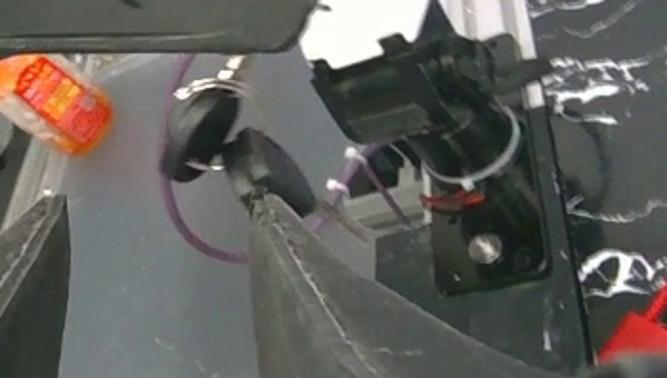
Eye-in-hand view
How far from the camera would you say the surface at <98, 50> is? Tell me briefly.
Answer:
The surface at <98, 50> appears at a camera distance of 0.173 metres.
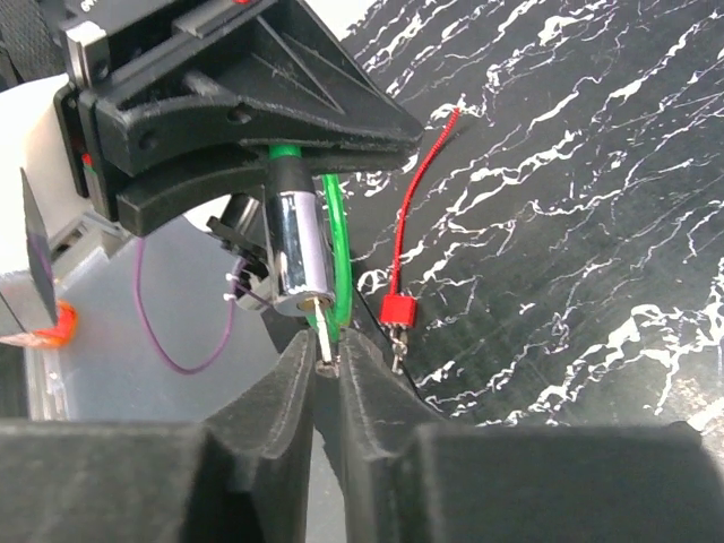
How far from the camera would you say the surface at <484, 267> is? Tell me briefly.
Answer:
The surface at <484, 267> appears at a camera distance of 0.509 metres.
